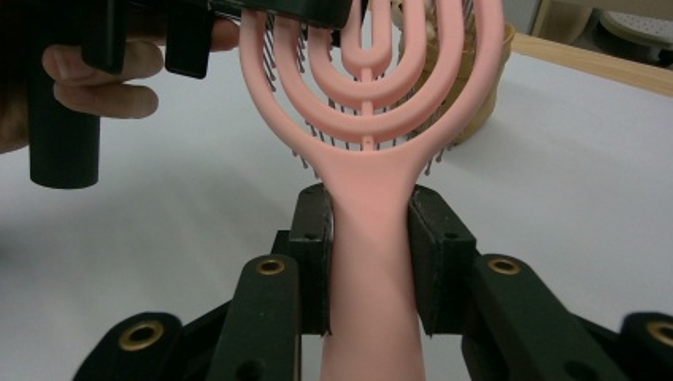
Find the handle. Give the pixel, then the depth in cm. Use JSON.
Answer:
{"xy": [373, 238], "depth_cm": 9.1}

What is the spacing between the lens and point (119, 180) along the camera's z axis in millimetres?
276

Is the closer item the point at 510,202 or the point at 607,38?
the point at 510,202

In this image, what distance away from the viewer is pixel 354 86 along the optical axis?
9.9cm

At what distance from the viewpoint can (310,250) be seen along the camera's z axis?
0.08 metres

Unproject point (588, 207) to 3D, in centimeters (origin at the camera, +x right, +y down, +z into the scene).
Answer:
(16.2, 1.0, 21.9)

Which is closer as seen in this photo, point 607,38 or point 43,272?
point 43,272

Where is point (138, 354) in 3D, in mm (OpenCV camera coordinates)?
(-31, 26, 55)

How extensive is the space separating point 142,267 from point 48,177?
72 mm

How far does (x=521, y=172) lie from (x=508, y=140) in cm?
3.7

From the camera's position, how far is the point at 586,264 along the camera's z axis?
192 millimetres

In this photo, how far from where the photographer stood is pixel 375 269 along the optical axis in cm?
8.8

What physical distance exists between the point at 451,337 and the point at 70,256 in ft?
0.79

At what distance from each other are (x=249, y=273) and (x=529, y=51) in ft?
1.47

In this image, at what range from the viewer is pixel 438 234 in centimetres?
7.7

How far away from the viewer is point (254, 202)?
0.808 ft

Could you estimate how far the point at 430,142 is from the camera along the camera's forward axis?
98 mm

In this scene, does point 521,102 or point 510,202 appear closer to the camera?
point 510,202
